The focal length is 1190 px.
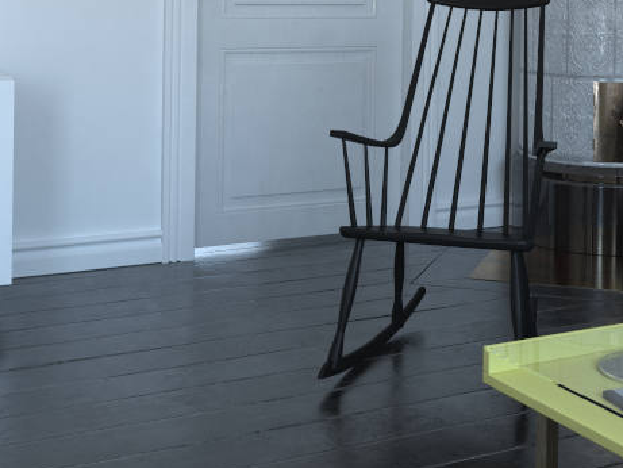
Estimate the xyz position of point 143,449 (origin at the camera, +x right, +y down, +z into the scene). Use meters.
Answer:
(-0.37, 0.46, 2.81)

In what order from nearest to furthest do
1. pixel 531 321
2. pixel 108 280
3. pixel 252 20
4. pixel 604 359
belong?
pixel 531 321 → pixel 108 280 → pixel 252 20 → pixel 604 359

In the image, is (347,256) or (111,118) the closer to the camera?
(111,118)

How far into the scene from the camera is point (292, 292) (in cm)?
409

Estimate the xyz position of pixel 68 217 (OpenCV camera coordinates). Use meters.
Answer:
(-0.86, -0.07, 4.33)

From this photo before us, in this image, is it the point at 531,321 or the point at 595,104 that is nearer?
the point at 531,321

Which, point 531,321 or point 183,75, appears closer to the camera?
point 531,321

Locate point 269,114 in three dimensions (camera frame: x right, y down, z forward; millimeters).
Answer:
(-164, -460, 4642)

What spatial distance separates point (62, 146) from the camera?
426 cm

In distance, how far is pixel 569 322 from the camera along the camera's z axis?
12.3ft

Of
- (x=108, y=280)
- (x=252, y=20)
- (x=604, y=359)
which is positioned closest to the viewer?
(x=108, y=280)

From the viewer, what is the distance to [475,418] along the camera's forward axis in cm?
299

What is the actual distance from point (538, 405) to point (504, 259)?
8.32 ft

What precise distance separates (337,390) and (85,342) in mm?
810

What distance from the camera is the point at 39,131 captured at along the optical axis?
4217 mm

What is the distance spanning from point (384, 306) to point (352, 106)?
1.13m

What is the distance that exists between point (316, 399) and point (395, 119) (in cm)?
200

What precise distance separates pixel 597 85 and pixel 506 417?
1.92 m

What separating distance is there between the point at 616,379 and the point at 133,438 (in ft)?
25.3

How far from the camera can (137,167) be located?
440 cm

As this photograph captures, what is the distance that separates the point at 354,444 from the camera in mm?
2834

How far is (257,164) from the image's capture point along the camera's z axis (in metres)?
4.66

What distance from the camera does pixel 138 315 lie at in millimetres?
3829
